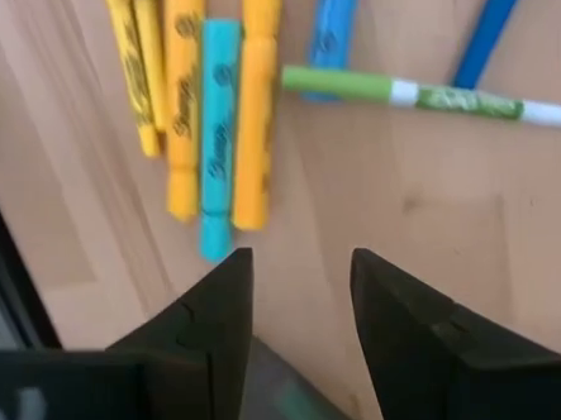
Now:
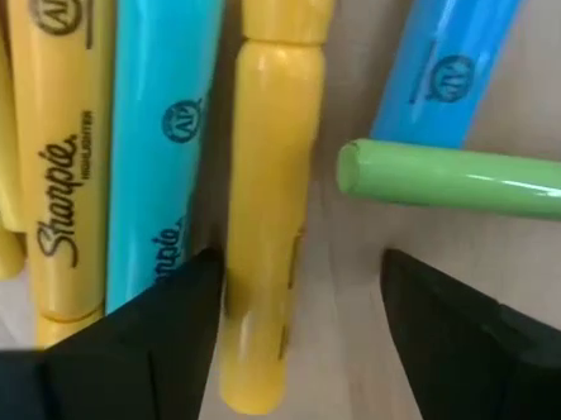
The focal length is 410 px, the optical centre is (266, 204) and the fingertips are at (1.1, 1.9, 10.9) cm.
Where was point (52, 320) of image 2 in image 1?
[180, 168]
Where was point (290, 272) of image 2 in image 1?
[266, 142]
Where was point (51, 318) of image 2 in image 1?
[180, 167]
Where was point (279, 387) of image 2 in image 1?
[263, 211]
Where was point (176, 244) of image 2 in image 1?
[227, 136]
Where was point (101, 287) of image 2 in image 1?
[199, 152]
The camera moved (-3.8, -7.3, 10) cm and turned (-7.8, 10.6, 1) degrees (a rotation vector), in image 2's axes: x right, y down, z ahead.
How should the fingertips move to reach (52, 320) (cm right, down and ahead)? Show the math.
In image 1: (180, 168)
Lens distortion: small
With the camera's turn undone = (180, 168) rotated by (7.8, -10.6, -1) degrees = (92, 109)
Shift in y = 109 − 320 = -211 px
Pixels from centre = 109 − 204 = -95 px
Depth = (focal length × move down − pixels from centre × move ahead) / shift = (410 × (-7.3) − (-95) × 10) / (-211) = (-2993 − (-950)) / (-211) = -2043 / (-211) = 9.7 cm
Right of the camera = (x − centre x) × depth / focal length = (52 − 266) × 9.7 / 410 = -5.1 cm
Down from the camera = (y − centre y) × depth / focal length = (320 − 204) × 9.7 / 410 = 2.7 cm
Offset = (right, down, depth) − fingertips = (-5.1, 2.7, 9.7) − (1.1, 1.9, 10.9) = (-6.2, 0.8, -1.2) cm
If I closed now, would that point be between the fingertips? no
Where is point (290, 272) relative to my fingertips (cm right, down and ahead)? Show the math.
In image 1: (266, 142)
Lens distortion: small
With the camera's turn undone = (266, 142) rotated by (7.8, -10.6, -1) degrees = (186, 82)
Shift in y = 82 − 272 = -190 px
Pixels from centre = 82 − 204 = -122 px
Depth = (focal length × move down − pixels from centre × move ahead) / shift = (410 × (-7.3) − (-122) × 10) / (-190) = (-2993 − (-1220)) / (-190) = -1773 / (-190) = 9.3 cm
Right of the camera = (x − centre x) × depth / focal length = (290 − 266) × 9.3 / 410 = 0.5 cm
Down from the camera = (y − centre y) × depth / focal length = (272 − 204) × 9.3 / 410 = 1.5 cm
Offset = (right, down, depth) − fingertips = (0.5, 1.5, 9.3) − (1.1, 1.9, 10.9) = (-0.6, -0.4, -1.6) cm
If I closed now, would that point be between the fingertips? yes
